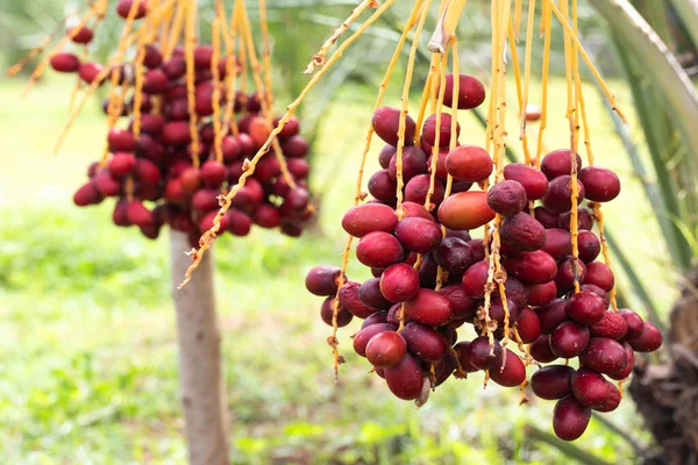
- the bunch of dates @ (463,277) measured width: 0.200 m
- depth of the bunch of dates @ (463,277): 0.738 m
